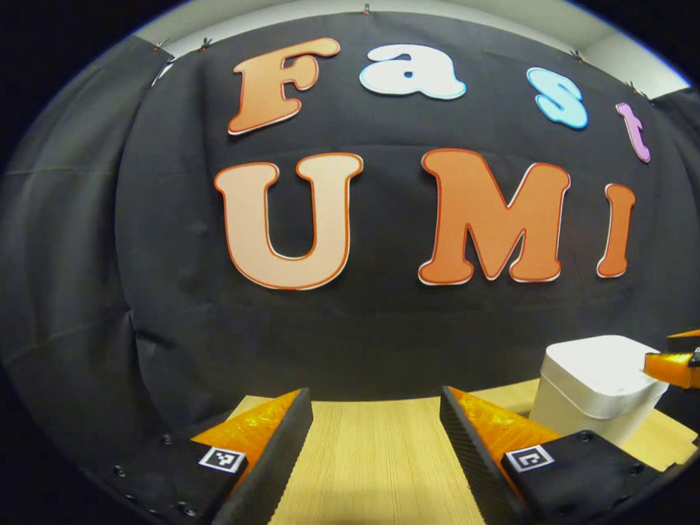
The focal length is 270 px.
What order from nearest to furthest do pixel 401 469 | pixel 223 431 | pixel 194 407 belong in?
pixel 223 431 < pixel 401 469 < pixel 194 407

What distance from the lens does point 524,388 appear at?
1.799 ft

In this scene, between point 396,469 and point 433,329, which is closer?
point 396,469

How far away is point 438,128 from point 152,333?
0.792 m

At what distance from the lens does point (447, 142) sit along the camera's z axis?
1.531 ft

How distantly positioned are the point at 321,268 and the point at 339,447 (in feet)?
1.451

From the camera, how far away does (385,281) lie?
1.692ft

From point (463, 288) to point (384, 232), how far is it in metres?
0.215

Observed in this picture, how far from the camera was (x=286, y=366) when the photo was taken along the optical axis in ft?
1.834

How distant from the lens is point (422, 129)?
0.465 metres

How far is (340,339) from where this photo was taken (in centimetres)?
54.2

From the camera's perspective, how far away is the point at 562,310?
515 mm

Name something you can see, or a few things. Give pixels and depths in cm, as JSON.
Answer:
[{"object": "desk", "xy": [375, 471], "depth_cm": 35.5}]

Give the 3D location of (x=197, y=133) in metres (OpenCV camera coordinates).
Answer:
(-0.359, -0.342, 0.466)

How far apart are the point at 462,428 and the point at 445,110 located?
1.998 feet

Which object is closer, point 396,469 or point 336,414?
point 396,469

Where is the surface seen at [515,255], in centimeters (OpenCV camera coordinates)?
(36.0, -2.2, 49.6)

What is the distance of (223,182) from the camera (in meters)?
0.475
